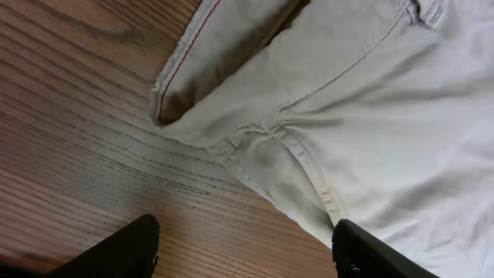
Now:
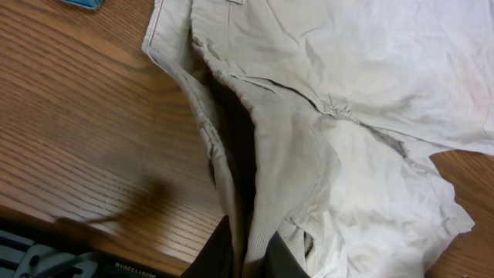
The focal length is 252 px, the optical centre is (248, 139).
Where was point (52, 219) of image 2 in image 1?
[18, 256]
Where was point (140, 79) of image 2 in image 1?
[117, 56]
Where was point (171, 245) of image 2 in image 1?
out of view
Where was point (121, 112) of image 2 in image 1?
[91, 116]
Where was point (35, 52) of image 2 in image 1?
out of view
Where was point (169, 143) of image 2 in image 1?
[177, 166]
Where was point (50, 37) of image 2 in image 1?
out of view
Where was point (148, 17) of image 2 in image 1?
out of view
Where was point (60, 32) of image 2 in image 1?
out of view
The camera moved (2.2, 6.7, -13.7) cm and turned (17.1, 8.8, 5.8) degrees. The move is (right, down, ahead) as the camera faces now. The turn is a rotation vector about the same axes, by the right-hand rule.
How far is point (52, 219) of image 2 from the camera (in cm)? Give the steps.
Match in image 1: (18, 256)
Lens distortion: small
With the camera's turn undone = (18, 256) rotated by (-17.1, -8.8, -5.8) degrees = (-124, 448)
Parallax in y = 448 - 219 = 229 px
Pixels from centre = 448 - 139 = 309 px
Depth = (focal length · move down - pixels from centre · move ahead) / parallax = (252 · 6.7 - 309 · (-13.7)) / 229 = (1688.4 - (-4233.3)) / 229 = 5921.7 / 229 = 25.9 cm
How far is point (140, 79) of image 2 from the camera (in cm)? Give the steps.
Match in image 1: (117, 56)
Lens distortion: small
With the camera's turn undone = (117, 56) rotated by (-17.1, -8.8, -5.8) degrees = (66, 146)
Parallax in x = 66 - 140 = -74 px
Pixels from centre = 66 - 248 = -182 px
Depth = (focal length · move right - pixels from centre · move ahead) / parallax = (252 · 2.2 - (-182) · (-13.7)) / (-74) = (554.4 - 2493.4) / (-74) = -1939 / (-74) = 26.2 cm
